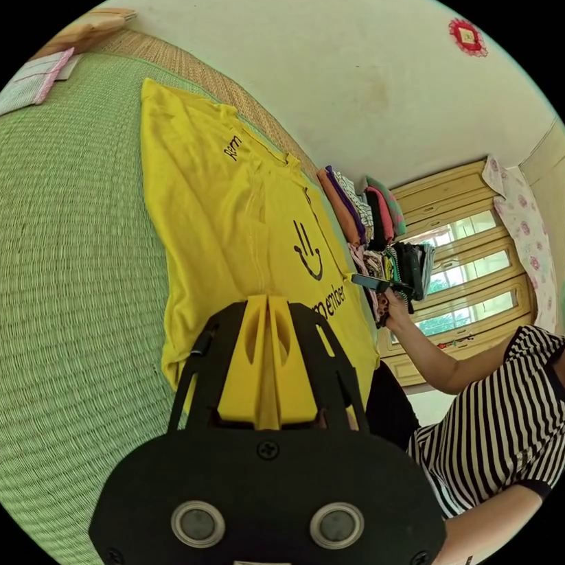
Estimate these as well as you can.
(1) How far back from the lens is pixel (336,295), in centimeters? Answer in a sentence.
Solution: Measured from the camera, pixel (336,295) is 52.1 cm away.
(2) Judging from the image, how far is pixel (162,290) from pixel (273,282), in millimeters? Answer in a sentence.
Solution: A string stretched from pixel (162,290) to pixel (273,282) would measure 156 mm.
